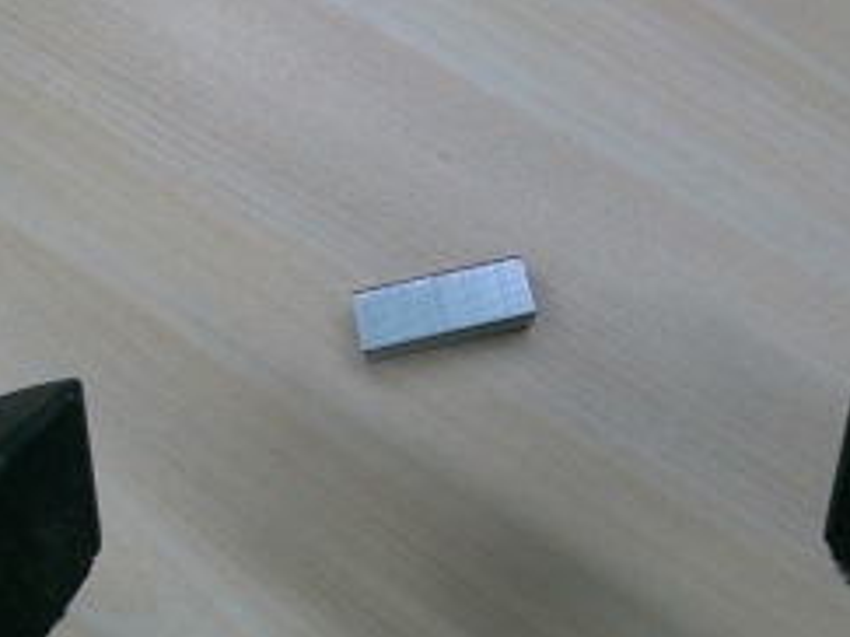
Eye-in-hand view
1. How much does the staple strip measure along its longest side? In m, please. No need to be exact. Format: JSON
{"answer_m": 0.03}
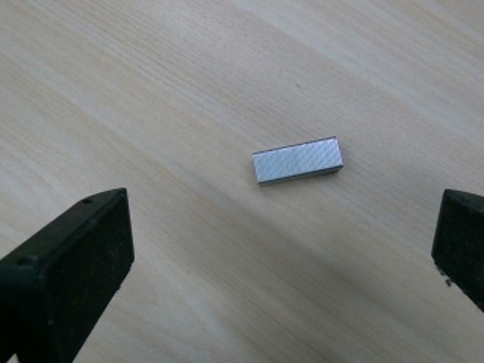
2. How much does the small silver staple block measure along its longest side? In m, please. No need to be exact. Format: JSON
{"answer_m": 0.03}
